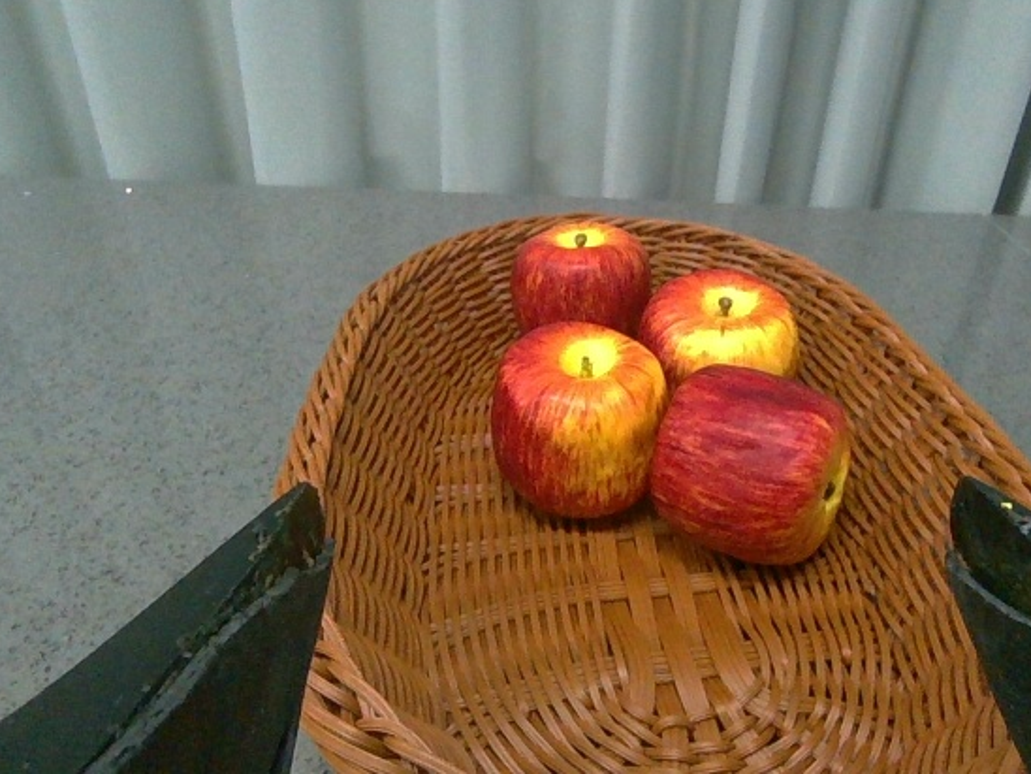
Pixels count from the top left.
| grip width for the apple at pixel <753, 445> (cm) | 7 |
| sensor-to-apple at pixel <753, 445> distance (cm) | 24 |
